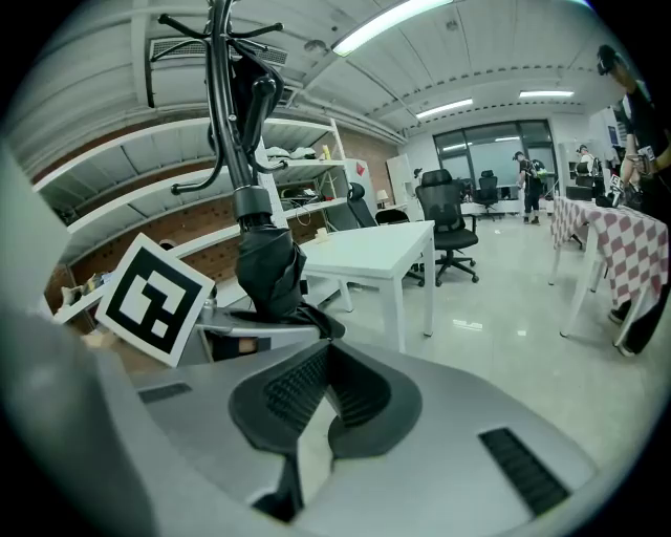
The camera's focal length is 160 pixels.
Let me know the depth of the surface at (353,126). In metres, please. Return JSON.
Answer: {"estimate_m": 2.5}
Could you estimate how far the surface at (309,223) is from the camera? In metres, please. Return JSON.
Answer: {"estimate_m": 2.1}
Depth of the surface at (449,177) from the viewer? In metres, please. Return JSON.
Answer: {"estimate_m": 1.4}
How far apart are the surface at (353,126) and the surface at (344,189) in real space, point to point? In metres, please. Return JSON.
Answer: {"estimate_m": 1.9}
